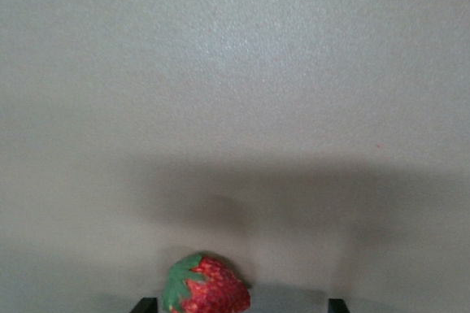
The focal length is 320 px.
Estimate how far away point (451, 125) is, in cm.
12.8
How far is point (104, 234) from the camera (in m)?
0.149
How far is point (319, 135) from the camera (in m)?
0.132
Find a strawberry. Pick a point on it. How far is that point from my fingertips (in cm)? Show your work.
Where the fingertips would meet: pixel (242, 308), depth ≈ 16.4 cm
Strawberry: pixel (203, 294), depth ≈ 13.0 cm
Ahead = object depth - fingertip depth = 13.0 - 16.4 = -3.4 cm
Right of the fingertips ≈ -1.4 cm
Down from the fingertips ≈ -1.9 cm
Distance = sqrt(ahead^2 + right^2 + down^2) = sqrt((-3.4)^2 + (-1.4)^2 + (-1.9)^2) = 4.1 cm
